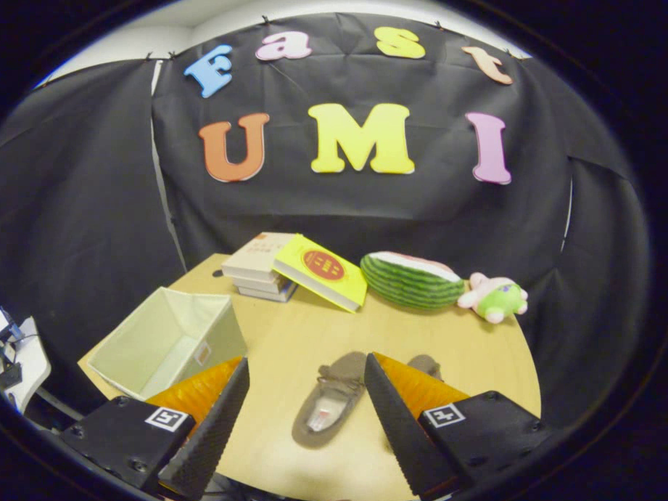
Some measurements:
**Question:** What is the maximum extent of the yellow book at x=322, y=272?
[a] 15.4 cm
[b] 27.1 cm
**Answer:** b

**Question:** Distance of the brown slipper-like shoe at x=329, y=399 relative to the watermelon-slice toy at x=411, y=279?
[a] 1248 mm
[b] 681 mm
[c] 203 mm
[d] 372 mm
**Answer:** d

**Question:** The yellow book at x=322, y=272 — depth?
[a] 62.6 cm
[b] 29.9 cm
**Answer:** a

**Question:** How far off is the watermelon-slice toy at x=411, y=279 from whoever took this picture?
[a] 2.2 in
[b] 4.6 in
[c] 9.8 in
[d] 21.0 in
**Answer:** d

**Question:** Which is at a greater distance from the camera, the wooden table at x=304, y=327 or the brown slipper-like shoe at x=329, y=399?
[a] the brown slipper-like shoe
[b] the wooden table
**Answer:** b

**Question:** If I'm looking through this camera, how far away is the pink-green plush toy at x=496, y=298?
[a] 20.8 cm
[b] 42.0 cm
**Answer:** b

